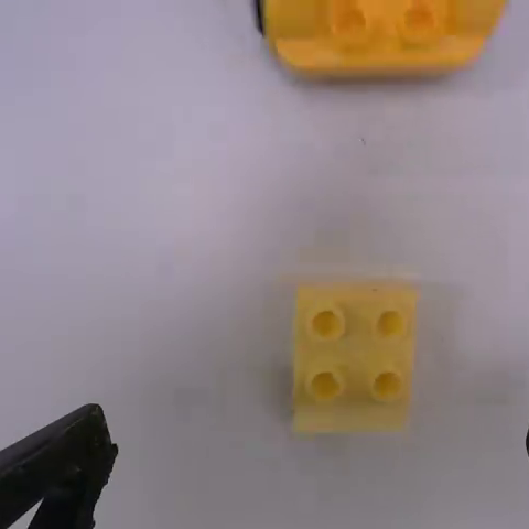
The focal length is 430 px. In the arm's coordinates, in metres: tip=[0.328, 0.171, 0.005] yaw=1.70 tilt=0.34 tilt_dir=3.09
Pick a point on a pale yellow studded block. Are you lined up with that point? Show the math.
Pale yellow studded block: at (353, 327)
Spot straight below the gripper: (315, 390)
Offset right in the image ≈ 0.010 m
Offset up in the image ≈ 0.017 m
Image right, in the arm's axes = (cos(yaw), sin(yaw)) = (cos(1.70), sin(1.70)) = (-0.129, 0.992)
Image up, in the arm's axes = (-sin(yaw), cos(yaw)) = (-0.992, -0.129)
Move = offset right × image right + offset up × image up = 0.010 × (-0.129, 0.992) + 0.017 × (-0.992, -0.129) = (-0.018, 0.008) m
Goal = tip + move = (0.328, 0.171) + (-0.018, 0.008) = (0.310, 0.179) m
Distance to move = √((-0.018)² + 0.008²) = 0.01970 m
Lined up (within 0.02 m)? 0.01970 < 0.02, so yes
